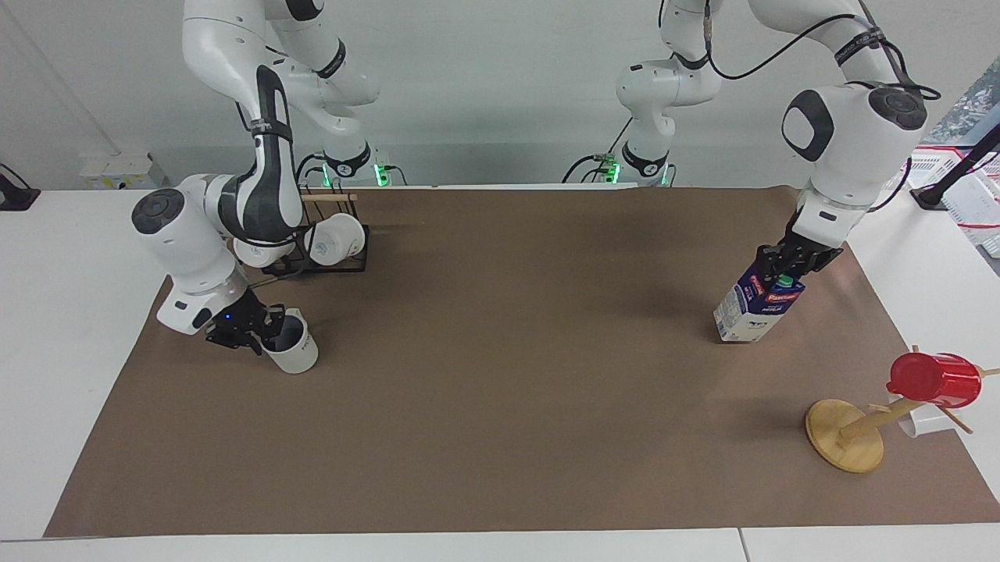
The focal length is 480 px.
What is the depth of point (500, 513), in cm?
79.6
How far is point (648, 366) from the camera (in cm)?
96.3
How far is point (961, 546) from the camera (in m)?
0.789
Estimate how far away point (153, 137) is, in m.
1.789
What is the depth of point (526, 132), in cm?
185.6
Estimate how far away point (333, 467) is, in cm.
83.6
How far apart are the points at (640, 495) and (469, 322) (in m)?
0.456
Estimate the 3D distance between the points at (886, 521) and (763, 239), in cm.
61.8
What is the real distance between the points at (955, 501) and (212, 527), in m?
1.251
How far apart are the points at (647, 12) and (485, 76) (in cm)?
55.1
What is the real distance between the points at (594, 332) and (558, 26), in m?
1.060
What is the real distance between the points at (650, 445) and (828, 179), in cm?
51.7
